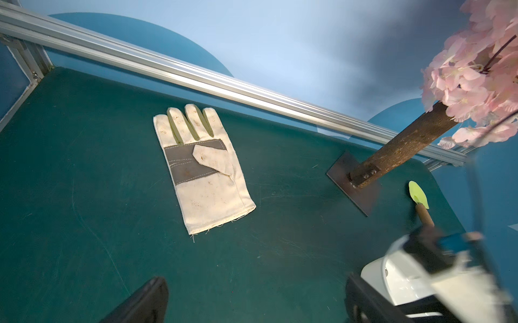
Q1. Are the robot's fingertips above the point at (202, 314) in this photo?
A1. yes

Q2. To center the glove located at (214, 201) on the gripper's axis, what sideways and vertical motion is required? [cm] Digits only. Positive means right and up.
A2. [-7.2, -9.6]

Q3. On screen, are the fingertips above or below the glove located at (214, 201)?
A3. below

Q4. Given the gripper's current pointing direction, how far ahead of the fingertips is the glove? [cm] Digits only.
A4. 20.0

